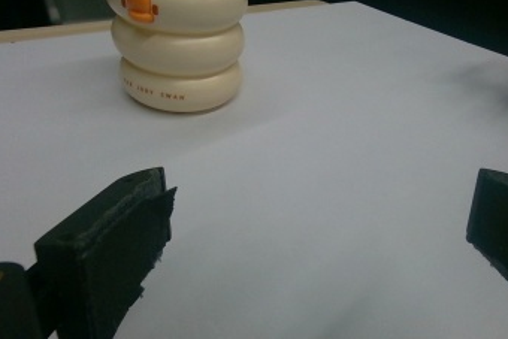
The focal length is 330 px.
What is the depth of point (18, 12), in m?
1.19
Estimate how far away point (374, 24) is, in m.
0.56
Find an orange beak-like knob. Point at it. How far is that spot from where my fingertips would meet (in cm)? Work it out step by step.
Where the fingertips would meet: pixel (317, 181), depth: about 11.4 cm
Orange beak-like knob: pixel (138, 3), depth: about 20.8 cm
Forward = object depth - fingertip depth = 20.8 - 11.4 = 9.4 cm
Right of the fingertips: about -10.8 cm
Down from the fingertips: about -10.8 cm
Straight-line distance = sqrt(forward^2 + right^2 + down^2) = sqrt(9.4^2 + (-10.8)^2 + (-10.8)^2) = 17.9 cm
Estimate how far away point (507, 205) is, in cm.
8.1
